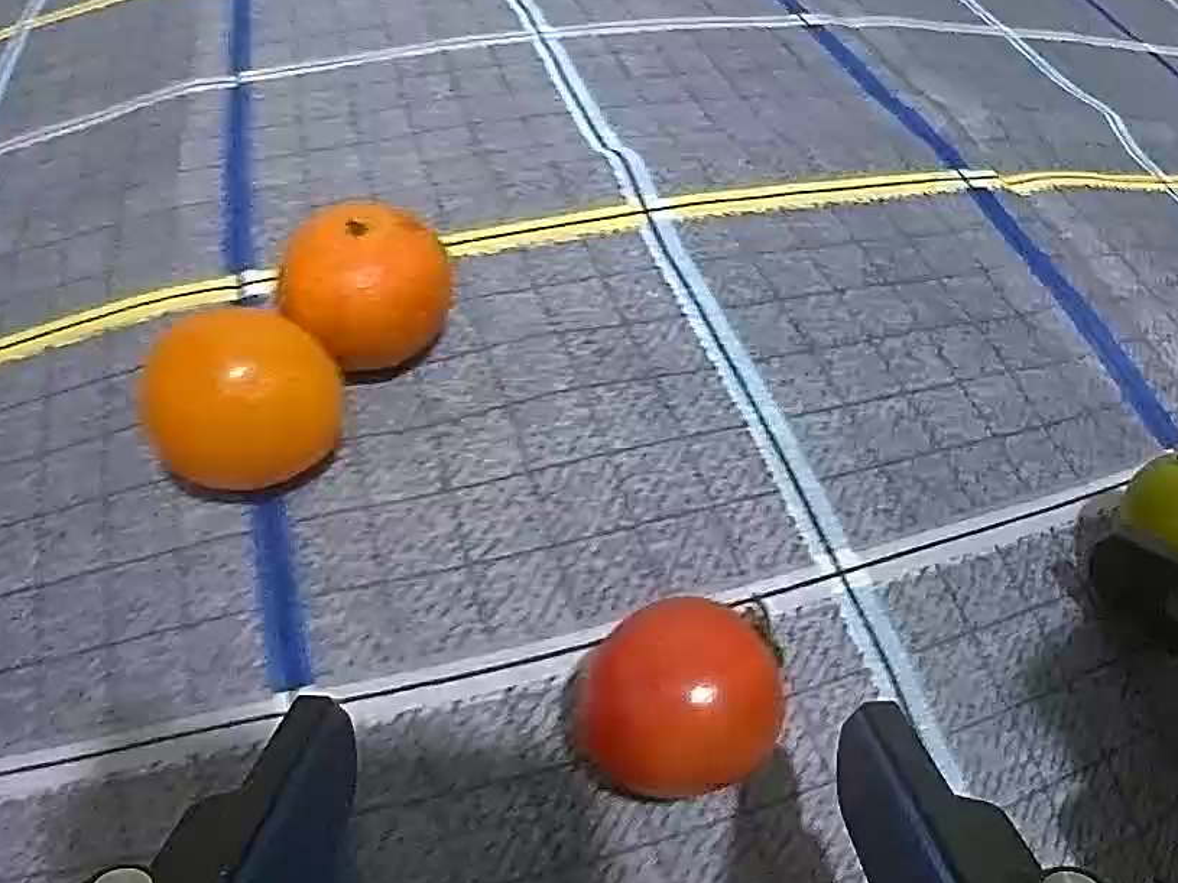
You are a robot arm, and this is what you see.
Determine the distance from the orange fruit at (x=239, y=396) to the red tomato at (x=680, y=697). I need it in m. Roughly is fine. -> 0.09m
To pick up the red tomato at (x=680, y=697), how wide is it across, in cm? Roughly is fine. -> 3cm
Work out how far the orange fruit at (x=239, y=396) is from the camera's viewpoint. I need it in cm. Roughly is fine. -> 15cm
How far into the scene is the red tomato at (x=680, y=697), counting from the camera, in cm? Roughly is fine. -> 12cm
